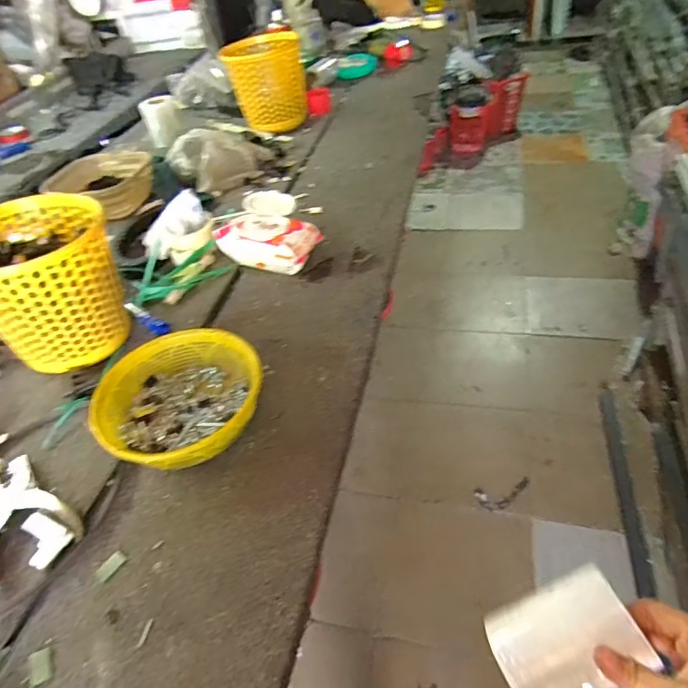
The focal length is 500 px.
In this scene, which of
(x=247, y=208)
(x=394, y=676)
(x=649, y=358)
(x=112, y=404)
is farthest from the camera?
(x=649, y=358)

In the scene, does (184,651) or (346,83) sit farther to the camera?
(346,83)

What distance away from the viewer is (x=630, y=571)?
1.44 meters

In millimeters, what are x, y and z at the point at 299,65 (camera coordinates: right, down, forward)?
(-122, -754, 1344)

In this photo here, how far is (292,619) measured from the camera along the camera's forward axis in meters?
0.45

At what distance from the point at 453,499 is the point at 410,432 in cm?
26.8

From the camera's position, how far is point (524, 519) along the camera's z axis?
161.2 centimetres

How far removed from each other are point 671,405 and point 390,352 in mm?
1111

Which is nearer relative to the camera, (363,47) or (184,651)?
(184,651)

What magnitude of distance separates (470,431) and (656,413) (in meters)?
0.67

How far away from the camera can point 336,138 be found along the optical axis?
4.275 feet

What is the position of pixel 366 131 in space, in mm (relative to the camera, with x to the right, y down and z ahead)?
(61, -565, 1321)

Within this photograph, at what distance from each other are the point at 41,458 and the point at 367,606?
3.759 feet

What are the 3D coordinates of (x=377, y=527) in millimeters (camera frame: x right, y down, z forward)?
(109, 595, 1605)

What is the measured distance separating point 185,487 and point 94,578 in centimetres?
12.2

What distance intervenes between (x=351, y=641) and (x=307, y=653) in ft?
0.42

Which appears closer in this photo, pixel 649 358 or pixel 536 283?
pixel 649 358

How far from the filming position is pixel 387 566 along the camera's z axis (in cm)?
152.6

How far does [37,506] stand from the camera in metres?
0.55

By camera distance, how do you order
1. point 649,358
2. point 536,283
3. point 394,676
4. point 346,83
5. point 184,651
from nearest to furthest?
point 184,651
point 394,676
point 346,83
point 649,358
point 536,283

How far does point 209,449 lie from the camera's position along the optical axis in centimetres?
55.5

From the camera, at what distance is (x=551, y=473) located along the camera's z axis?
5.737 ft

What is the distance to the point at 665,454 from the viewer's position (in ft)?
5.45
